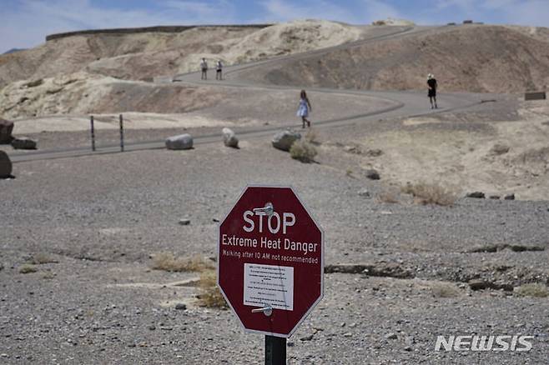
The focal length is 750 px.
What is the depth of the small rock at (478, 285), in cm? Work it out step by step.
Opposite edges: (468, 285), (486, 283)
True span ≈ 28.5 cm
Span in pixels = √((486 - 468)² + (285 - 283)²) = 18 px
Depth = focal length × true span / span in pixels = 750 × 28.5 / 18 = 1187.5 cm
